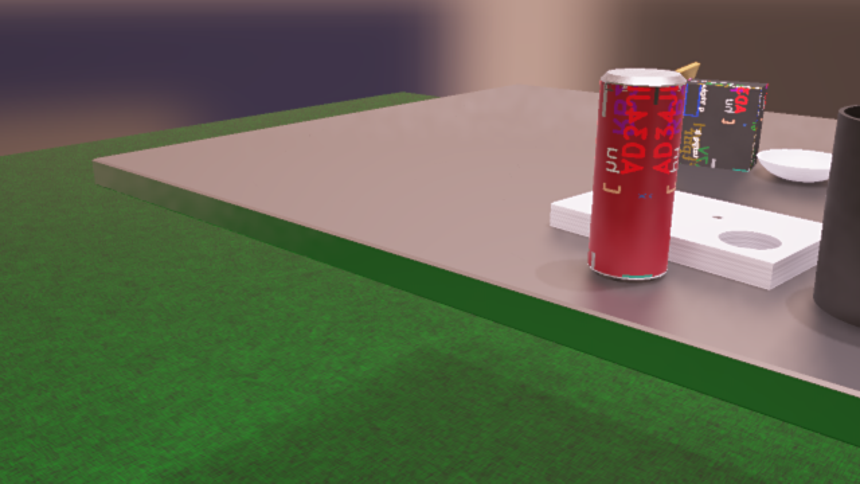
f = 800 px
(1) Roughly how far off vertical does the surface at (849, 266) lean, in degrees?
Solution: 2°.
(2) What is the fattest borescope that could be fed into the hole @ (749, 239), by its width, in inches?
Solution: 1.6in.
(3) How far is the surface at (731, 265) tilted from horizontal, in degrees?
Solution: 90°.
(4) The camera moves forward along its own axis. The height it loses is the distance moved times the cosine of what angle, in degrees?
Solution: 71°.
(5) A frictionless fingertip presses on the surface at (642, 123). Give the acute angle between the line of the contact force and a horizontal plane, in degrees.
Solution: 0°.
